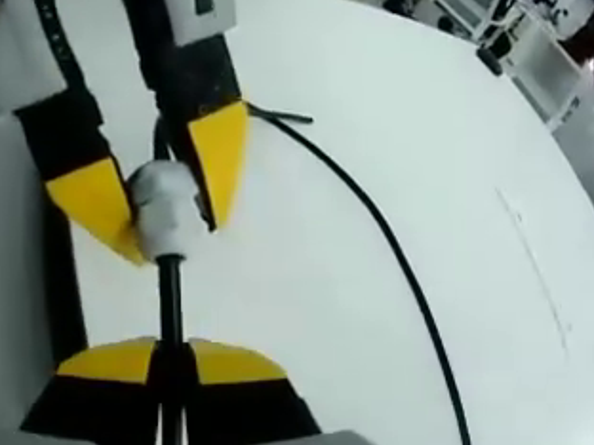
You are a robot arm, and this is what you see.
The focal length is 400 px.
How much distance separates the camera from the surface at (149, 96)? Round it. 13 inches
Find the gland and give the pixel. (160, 193)
